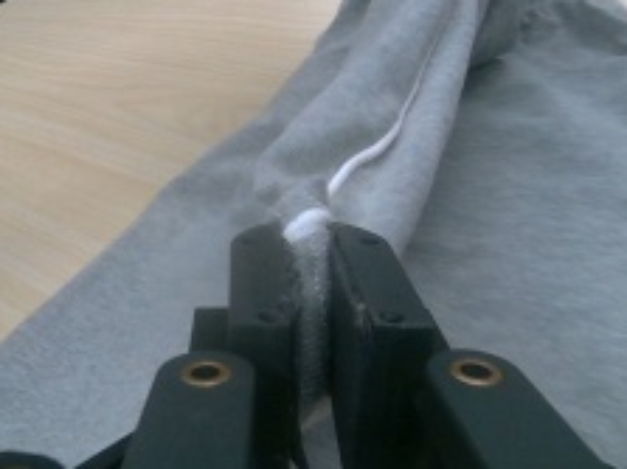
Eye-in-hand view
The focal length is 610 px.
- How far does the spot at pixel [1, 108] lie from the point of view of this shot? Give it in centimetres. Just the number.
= 39.3
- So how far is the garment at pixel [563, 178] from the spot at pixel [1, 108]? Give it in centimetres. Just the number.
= 34.5
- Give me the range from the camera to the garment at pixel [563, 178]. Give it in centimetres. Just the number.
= 26.8
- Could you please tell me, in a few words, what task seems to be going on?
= Handling or folding grey fabric
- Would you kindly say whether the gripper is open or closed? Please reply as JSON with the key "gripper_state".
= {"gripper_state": "closed"}
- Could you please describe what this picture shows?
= A dark two-fingered gripper pinches a fold of grey fabric with a white cord or trim, which is spread over a light wood-grain surface.
